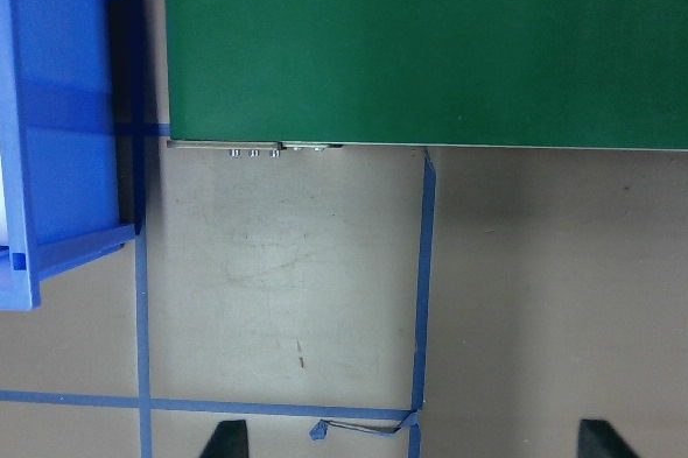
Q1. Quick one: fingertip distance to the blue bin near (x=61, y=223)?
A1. 31.1cm

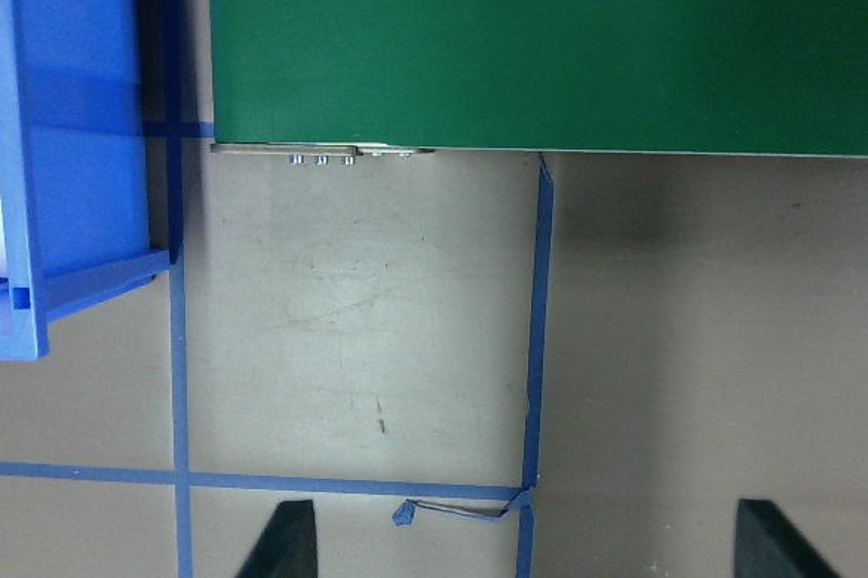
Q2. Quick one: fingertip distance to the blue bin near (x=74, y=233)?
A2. 31.1cm

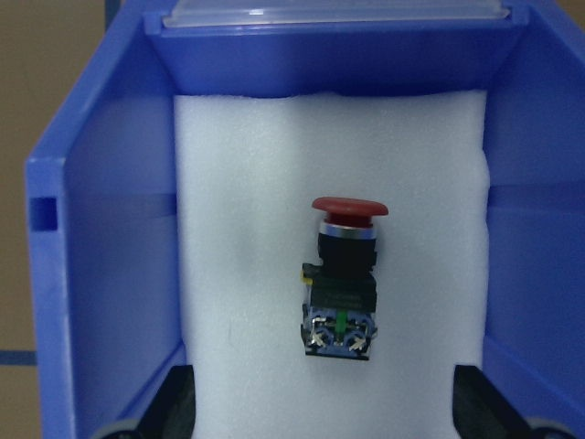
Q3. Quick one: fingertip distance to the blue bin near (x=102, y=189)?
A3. 10.8cm

